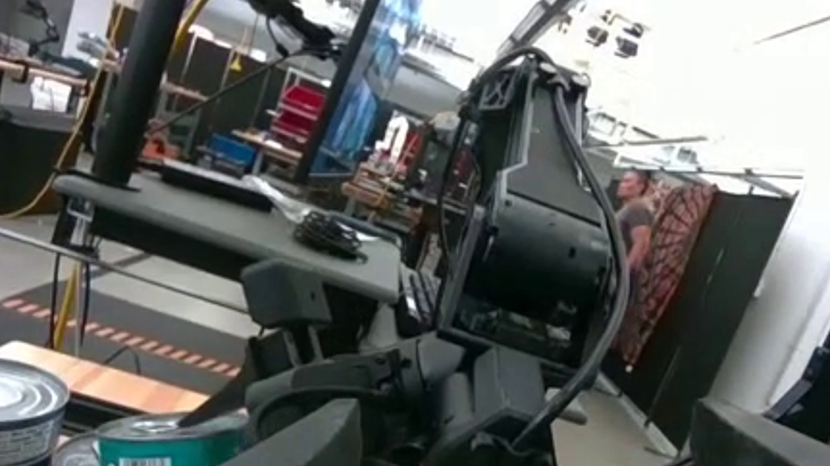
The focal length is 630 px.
### Starting from the middle of the photo, should the arm slide left or right to touch the lid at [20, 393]?
left

### Is the statement 'the lid is to the left of the gripper, as the camera sees it' true or false?
true

